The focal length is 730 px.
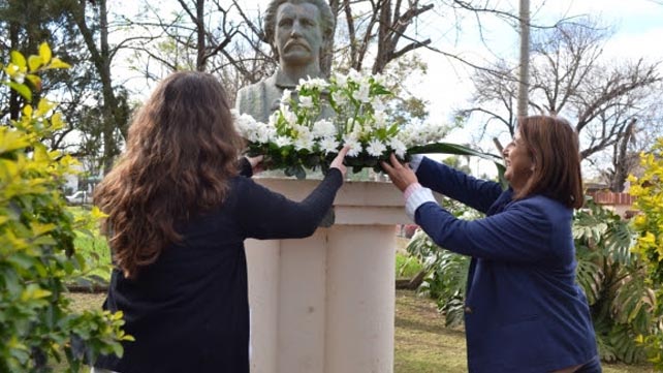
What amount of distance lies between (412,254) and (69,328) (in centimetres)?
864

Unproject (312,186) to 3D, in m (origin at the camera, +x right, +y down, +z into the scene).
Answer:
(-0.09, 0.00, 3.36)

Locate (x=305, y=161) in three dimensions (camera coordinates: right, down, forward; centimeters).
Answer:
(-11, -10, 294)

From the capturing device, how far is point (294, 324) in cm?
352

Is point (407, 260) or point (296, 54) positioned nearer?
point (296, 54)

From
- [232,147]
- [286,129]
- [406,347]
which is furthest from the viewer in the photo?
[406,347]

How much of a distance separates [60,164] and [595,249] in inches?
253

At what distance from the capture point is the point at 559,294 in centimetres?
253

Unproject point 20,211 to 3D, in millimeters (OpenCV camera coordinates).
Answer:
(-648, 52, 1521)

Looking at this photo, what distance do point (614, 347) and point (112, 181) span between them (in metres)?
5.83

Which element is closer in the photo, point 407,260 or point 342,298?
point 342,298

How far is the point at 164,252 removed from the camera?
7.26ft

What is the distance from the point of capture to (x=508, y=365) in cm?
248

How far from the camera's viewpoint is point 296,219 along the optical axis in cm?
235

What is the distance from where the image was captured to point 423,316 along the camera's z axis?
29.6 feet

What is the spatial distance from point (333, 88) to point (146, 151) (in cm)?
93

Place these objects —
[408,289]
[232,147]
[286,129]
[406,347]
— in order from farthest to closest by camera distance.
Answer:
[408,289] → [406,347] → [286,129] → [232,147]

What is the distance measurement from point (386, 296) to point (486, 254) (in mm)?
1207

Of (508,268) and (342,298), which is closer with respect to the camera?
(508,268)

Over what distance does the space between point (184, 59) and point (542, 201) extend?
12243mm

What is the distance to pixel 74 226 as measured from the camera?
188 cm

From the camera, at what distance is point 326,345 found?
3.57 metres

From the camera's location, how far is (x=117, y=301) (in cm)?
233
